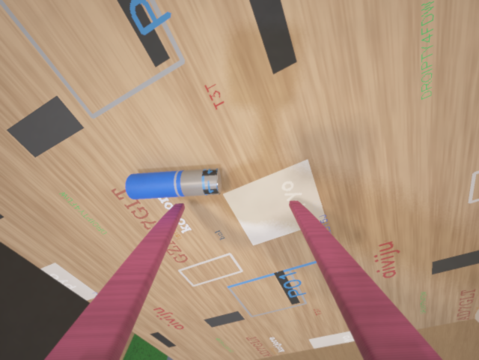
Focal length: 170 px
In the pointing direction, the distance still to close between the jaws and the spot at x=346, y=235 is 0.9 cm.
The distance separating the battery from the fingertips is 5.2 cm.
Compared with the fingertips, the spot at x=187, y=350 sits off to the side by 8.7 cm left.
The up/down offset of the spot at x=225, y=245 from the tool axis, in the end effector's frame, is 6.1 cm down.
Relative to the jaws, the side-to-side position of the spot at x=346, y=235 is 11.1 cm right.
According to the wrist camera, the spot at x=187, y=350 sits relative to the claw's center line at 31.0 cm down.
